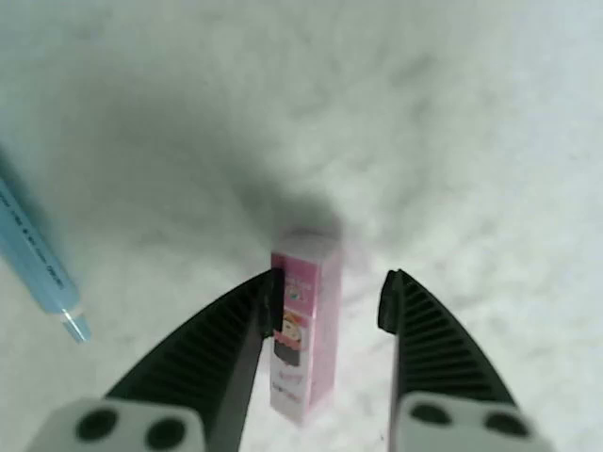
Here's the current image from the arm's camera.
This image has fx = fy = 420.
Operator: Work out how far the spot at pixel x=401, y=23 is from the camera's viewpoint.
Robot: 11.6 cm
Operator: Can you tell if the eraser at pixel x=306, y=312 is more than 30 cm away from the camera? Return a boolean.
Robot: False
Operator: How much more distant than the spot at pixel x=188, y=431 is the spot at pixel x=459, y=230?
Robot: 6.7 cm
